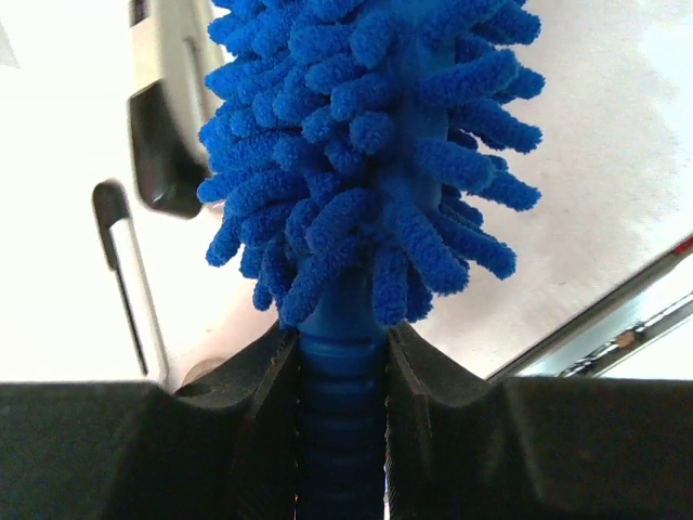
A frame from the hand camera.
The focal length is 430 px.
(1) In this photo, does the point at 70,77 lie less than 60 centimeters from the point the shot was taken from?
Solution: Yes
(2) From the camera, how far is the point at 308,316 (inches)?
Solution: 4.2 inches
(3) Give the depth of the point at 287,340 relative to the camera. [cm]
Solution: 10.9 centimeters
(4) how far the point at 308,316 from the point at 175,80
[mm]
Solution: 171 millimeters
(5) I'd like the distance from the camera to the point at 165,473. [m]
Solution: 0.041 meters
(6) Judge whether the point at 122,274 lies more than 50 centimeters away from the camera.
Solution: No
